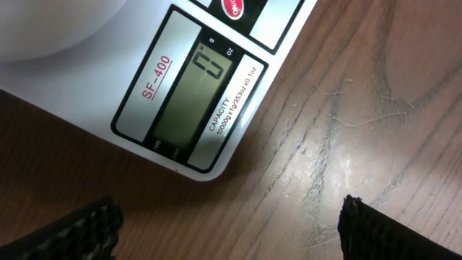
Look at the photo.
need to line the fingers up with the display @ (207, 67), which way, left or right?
left

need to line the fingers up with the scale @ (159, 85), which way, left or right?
left

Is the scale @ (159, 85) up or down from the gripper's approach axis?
up

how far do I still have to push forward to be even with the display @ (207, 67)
50 millimeters

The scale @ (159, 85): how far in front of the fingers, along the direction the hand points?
43 millimeters

